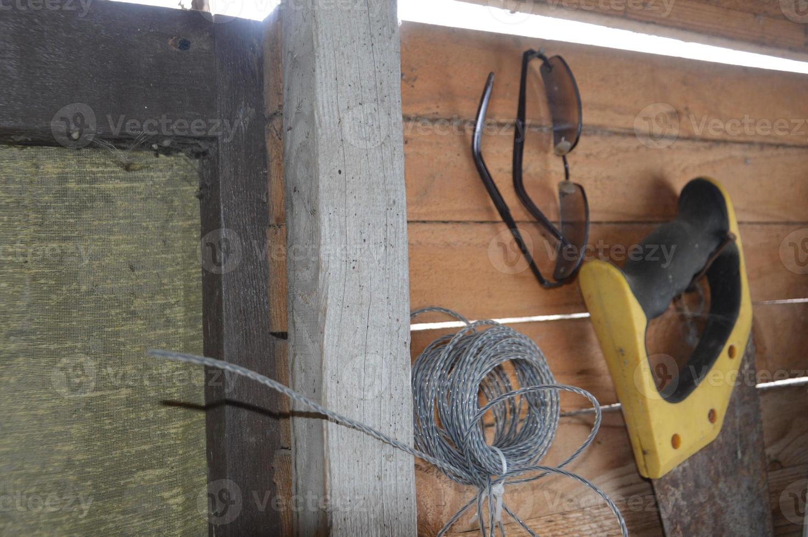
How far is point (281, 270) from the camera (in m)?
0.697
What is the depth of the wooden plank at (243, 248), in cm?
69.2
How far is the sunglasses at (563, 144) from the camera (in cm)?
75.7
